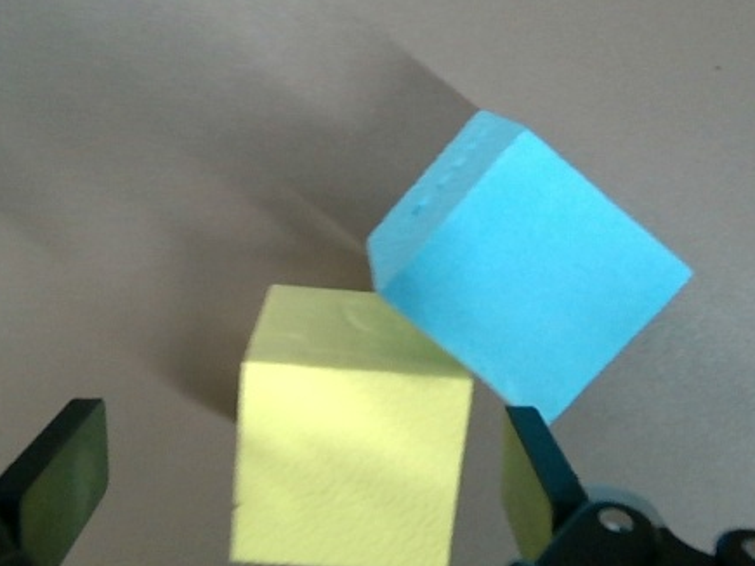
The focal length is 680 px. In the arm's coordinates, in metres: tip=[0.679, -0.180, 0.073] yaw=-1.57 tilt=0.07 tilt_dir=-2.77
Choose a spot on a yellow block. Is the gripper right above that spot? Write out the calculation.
Yellow block: pixel (351, 403)
Spot straight below the gripper: (307, 412)
Gap right in the picture: about 0.012 m
Gap up in the picture: about 0.002 m
Picture right, in the arm's axes = (cos(yaw), sin(yaw)) = (cos(-1.57), sin(-1.57)) = (0.001, -1.000)
Picture up, in the arm's axes = (-sin(yaw), cos(yaw)) = (1.000, 0.001)
Move = gap right * picture right + gap up * picture up = 0.012 * (0.001, -1.000) + 0.002 * (1.000, 0.001) = (0.002, -0.012) m
Target = tip + move = (0.679, -0.180) + (0.002, -0.012) = (0.681, -0.192) m
Distance to move = sqrt(0.002^2 + (-0.012)^2) = 0.012 m
Lined up (within 0.02 m)? 0.012 < 0.02, so yes
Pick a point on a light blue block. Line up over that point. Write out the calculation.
Light blue block: pixel (505, 254)
Spot straight below the gripper: (307, 412)
Gap right in the picture: about 0.052 m
Gap up in the picture: about 0.041 m
Picture right, in the arm's axes = (cos(yaw), sin(yaw)) = (cos(-1.57), sin(-1.57)) = (0.001, -1.000)
Picture up, in the arm's axes = (-sin(yaw), cos(yaw)) = (1.000, 0.001)
Move = gap right * picture right + gap up * picture up = 0.052 * (0.001, -1.000) + 0.041 * (1.000, 0.001) = (0.041, -0.052) m
Target = tip + move = (0.679, -0.180) + (0.041, -0.052) = (0.720, -0.232) m
Distance to move = sqrt(0.041^2 + (-0.052)^2) = 0.066 m
Lined up to begin with (within 0.02 m)? 0.066 >= 0.02, so no
